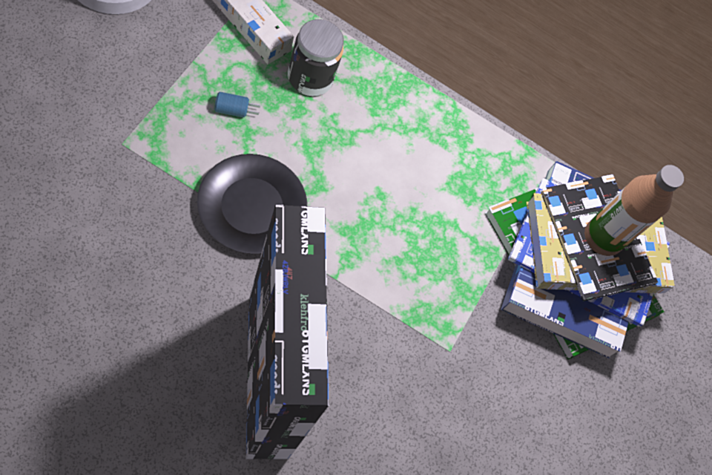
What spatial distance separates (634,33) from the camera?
2741mm

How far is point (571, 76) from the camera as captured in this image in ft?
8.619

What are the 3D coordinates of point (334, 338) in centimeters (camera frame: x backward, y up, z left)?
(-124.4, -13.8, 3.0)

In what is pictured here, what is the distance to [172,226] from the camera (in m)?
1.261

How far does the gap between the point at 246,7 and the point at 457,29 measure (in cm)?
133.6

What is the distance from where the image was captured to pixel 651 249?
129.0cm

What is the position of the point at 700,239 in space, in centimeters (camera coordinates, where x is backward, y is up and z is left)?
(-249.3, -0.5, -94.6)

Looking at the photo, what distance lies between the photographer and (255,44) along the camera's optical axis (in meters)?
1.389

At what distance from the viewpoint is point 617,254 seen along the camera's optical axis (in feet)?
4.146

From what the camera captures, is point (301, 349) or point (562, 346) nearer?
point (301, 349)

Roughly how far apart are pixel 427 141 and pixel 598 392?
1.480 feet

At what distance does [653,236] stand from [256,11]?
0.676m

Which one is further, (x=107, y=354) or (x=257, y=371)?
(x=107, y=354)

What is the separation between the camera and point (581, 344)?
129.0cm

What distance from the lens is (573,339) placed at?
1.288 m

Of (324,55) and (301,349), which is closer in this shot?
(301,349)

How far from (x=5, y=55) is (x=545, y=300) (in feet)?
2.790
